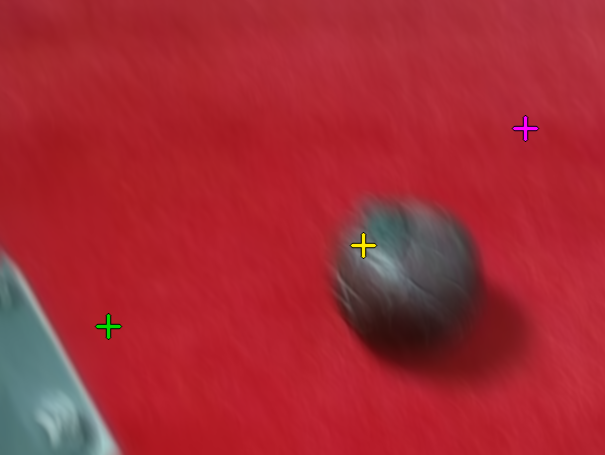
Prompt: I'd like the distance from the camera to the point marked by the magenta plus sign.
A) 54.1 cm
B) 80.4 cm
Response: A

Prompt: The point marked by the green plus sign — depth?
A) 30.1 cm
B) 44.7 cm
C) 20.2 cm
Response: B

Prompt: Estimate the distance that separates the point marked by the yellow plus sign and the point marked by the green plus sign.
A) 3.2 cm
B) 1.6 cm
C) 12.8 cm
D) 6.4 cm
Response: C

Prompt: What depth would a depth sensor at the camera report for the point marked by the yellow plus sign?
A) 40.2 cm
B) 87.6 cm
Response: A

